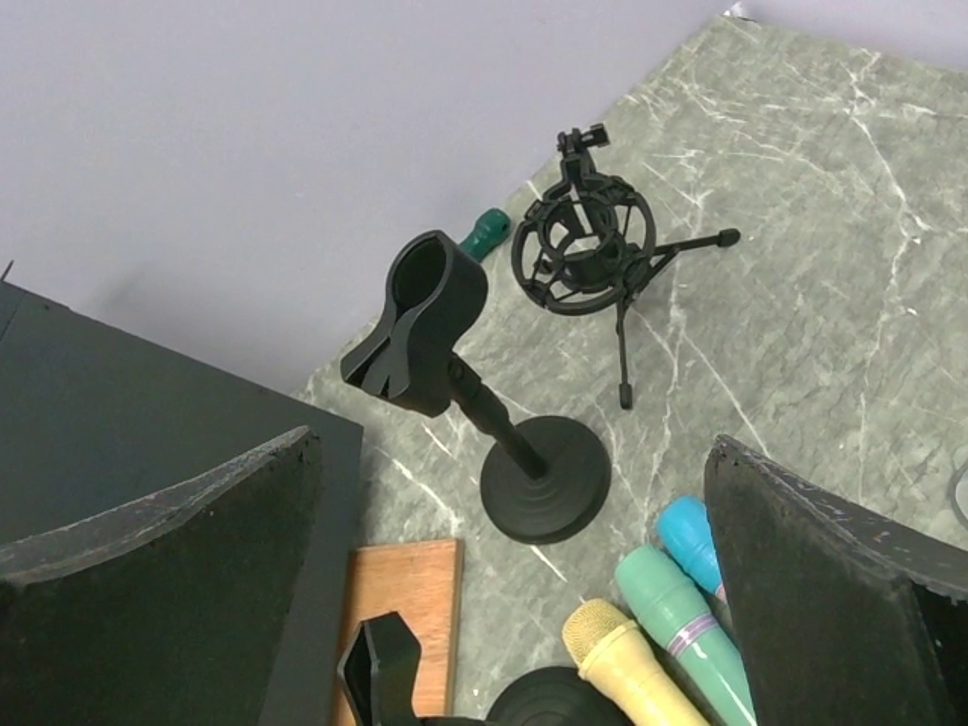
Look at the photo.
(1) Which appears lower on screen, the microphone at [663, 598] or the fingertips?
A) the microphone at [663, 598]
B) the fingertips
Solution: A)
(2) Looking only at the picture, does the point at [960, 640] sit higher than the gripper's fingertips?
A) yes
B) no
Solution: B)
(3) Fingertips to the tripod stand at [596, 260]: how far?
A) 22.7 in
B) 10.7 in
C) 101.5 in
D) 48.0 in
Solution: B)
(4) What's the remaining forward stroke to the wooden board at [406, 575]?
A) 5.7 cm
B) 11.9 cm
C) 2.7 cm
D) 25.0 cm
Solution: B)
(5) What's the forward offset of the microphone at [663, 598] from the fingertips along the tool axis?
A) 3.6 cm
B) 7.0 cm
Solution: B)
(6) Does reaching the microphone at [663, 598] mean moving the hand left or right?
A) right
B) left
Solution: A)
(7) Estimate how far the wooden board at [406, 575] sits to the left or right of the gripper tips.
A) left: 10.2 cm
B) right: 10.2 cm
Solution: A)
